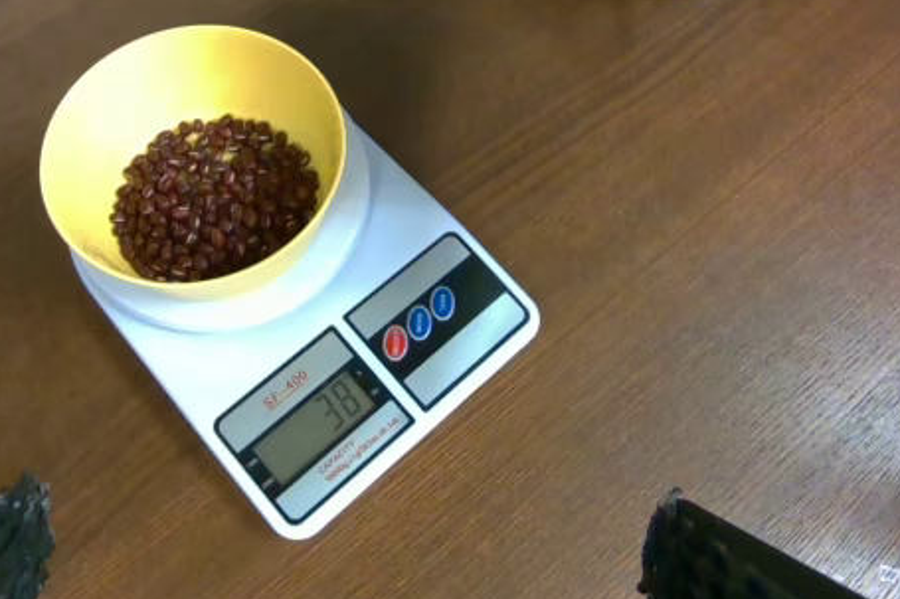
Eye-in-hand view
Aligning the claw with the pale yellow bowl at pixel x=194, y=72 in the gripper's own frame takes 73 mm to the left and 38 mm up.
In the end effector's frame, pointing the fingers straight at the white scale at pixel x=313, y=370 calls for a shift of 19 mm to the left and 79 mm down.
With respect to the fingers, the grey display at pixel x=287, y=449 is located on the left.
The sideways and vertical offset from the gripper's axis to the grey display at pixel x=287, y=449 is 29 mm to the left and 104 mm down.
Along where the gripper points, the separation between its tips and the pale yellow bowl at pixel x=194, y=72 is 232 mm.
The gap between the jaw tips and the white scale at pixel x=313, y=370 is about 188 mm.
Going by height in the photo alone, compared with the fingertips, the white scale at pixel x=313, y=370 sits higher.
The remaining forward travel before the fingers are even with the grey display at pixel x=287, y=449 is 146 mm.
